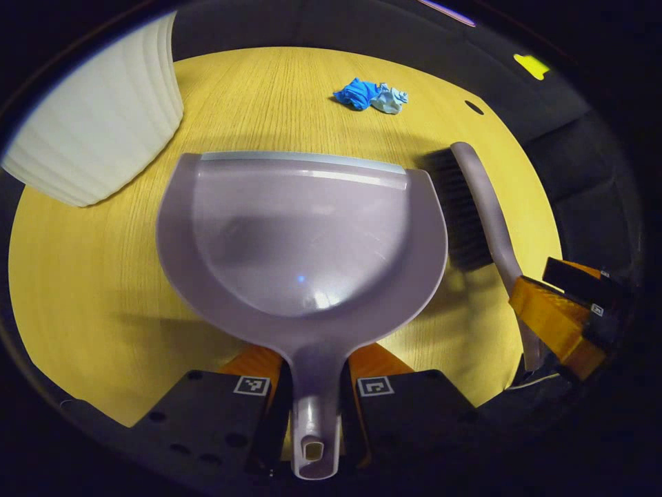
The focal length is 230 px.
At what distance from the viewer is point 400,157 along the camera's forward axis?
217 mm

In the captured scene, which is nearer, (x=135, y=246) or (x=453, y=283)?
(x=135, y=246)

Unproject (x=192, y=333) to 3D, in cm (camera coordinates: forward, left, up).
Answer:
(13.4, 10.5, -7.5)

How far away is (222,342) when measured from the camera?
0.14 m

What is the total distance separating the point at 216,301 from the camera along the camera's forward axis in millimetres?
124

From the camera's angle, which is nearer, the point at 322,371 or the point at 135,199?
the point at 322,371

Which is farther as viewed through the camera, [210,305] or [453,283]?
[453,283]

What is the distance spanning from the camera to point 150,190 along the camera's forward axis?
148 mm

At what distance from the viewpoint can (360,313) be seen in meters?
0.15

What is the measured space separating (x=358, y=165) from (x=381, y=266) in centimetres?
9.8

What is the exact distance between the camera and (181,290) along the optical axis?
0.11 m

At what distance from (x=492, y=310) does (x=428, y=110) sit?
1.115 feet

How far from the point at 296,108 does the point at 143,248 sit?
22.7 cm

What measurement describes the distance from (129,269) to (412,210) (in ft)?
0.84

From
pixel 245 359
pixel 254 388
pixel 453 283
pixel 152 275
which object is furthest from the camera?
pixel 453 283

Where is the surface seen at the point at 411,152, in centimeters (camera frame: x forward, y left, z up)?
(22.4, -9.6, 12.7)

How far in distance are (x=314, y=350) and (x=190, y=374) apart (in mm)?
68

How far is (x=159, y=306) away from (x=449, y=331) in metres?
0.27

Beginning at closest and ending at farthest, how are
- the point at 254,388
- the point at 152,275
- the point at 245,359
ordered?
the point at 254,388 < the point at 245,359 < the point at 152,275

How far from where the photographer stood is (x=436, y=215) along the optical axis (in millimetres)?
162

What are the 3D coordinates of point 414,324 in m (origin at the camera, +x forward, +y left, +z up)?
(0.180, -0.078, -0.077)

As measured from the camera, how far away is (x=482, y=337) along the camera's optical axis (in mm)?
198

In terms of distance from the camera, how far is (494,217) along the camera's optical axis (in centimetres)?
15.6
